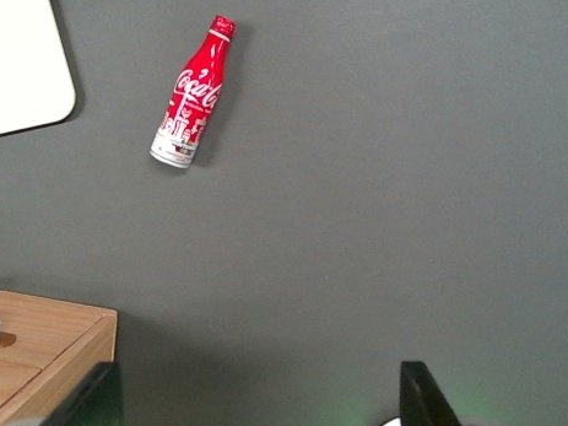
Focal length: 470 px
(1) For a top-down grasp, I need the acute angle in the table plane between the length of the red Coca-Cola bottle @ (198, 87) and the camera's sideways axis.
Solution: 65°
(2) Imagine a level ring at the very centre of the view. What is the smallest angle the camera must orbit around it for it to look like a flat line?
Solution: 78°
